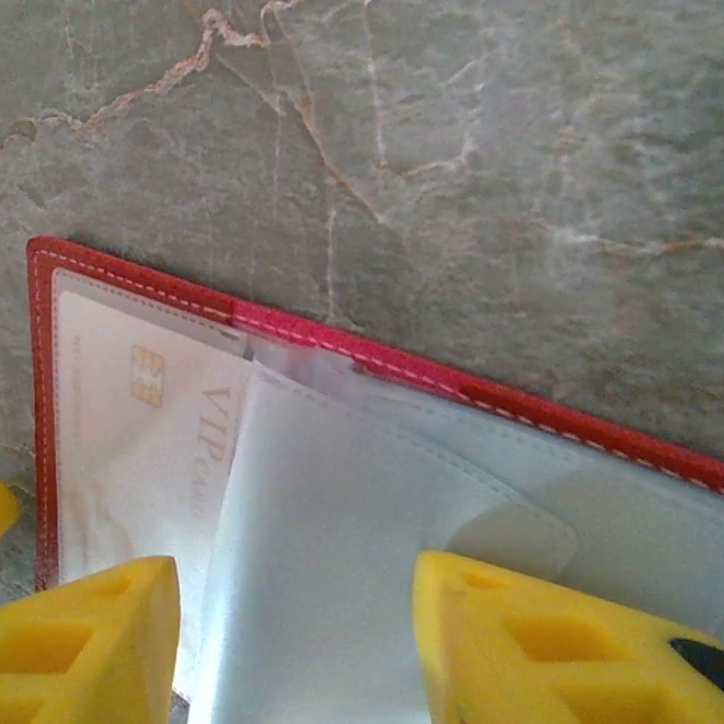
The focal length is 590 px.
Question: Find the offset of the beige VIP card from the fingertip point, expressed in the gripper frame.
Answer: I can touch the beige VIP card with my fingertips by moving 28 mm left, 18 mm up and 34 mm forward.

